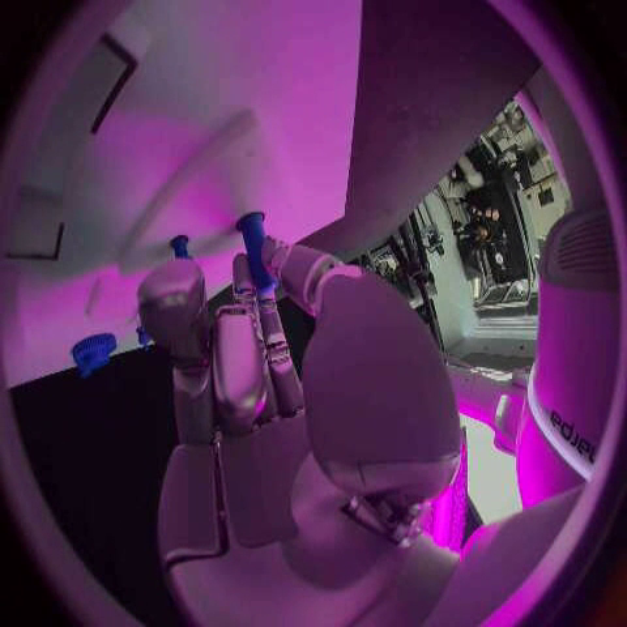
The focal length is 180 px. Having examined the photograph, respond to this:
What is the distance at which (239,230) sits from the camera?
0.121 metres

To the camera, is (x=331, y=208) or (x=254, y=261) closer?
(x=254, y=261)

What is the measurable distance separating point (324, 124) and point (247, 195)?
55mm

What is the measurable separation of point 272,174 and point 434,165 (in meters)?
0.212

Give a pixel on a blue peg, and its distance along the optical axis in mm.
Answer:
(251, 243), 109 mm

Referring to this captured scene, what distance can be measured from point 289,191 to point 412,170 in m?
0.157

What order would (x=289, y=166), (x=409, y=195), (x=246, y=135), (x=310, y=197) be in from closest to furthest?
(x=246, y=135)
(x=289, y=166)
(x=310, y=197)
(x=409, y=195)

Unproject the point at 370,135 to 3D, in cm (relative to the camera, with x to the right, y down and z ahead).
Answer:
(4.2, -9.8, 9.4)

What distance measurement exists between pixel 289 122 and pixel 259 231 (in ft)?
0.192

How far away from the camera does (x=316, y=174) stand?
111mm

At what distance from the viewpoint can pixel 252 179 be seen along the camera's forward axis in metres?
0.086

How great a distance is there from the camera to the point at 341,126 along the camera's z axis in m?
0.078

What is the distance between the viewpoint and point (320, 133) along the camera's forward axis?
78 millimetres

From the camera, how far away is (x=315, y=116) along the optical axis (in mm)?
66

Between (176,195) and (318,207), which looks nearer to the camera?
(176,195)

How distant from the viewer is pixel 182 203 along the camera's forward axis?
0.069 metres

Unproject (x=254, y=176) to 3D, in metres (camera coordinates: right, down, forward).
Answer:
(-0.031, -0.061, 0.085)

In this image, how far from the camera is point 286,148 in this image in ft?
0.257
